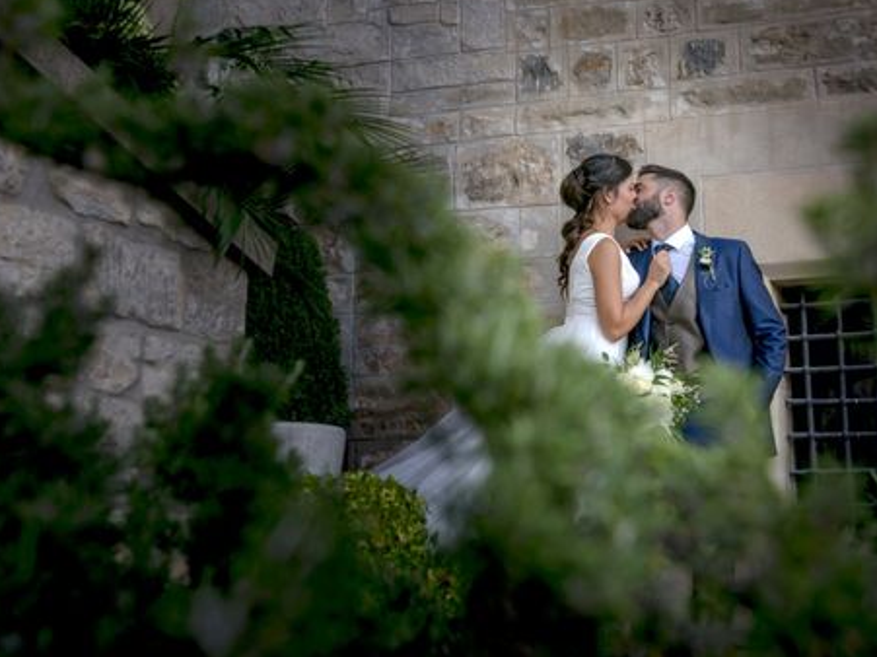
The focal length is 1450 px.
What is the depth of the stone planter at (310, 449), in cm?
542.6
